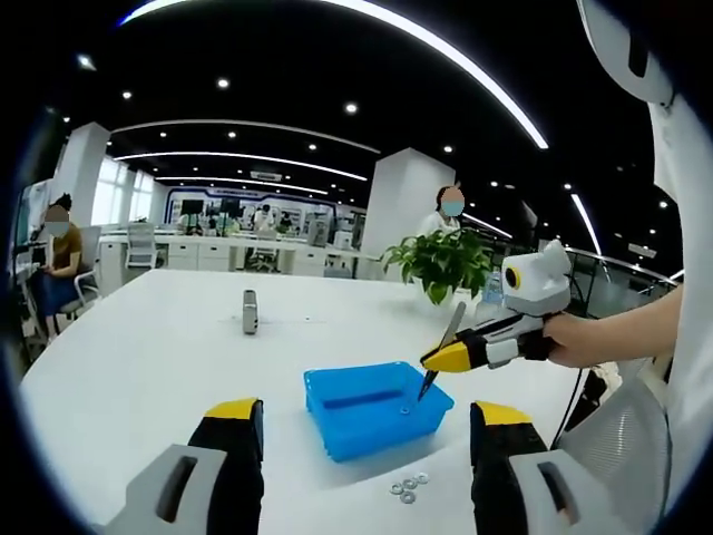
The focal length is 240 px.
Could you estimate how far pixel (x=232, y=246) is from the camera?
221.7 centimetres
Of pixel (x=488, y=408) and pixel (x=374, y=225), which lies nearer to the camera?
pixel (x=488, y=408)
dist pixel (x=323, y=394) to pixel (x=374, y=225)?
339.2 centimetres
